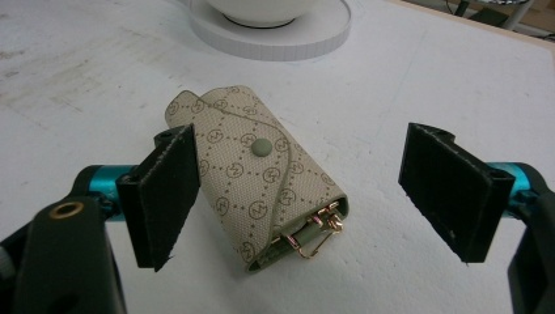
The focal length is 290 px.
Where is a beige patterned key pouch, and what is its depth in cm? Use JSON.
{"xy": [278, 202], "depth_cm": 12.6}
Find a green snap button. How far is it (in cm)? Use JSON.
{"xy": [261, 147], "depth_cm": 13.5}
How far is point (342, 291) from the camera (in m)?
0.128
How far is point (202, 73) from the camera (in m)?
0.230
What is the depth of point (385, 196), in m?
0.165
